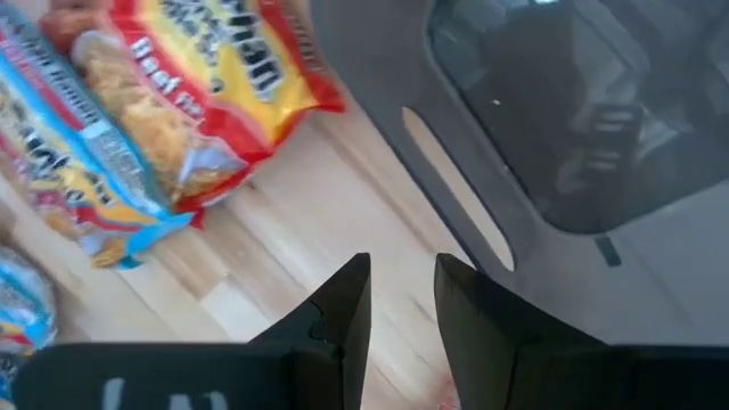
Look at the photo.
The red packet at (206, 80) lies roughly 11.9 centimeters from the fingertips.
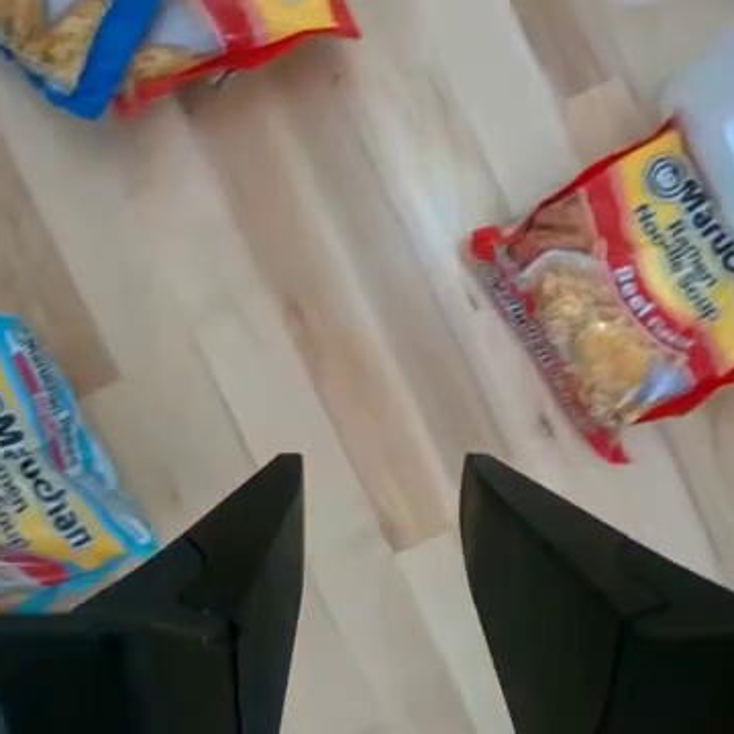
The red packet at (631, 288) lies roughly 25.3 centimeters from the fingertips.
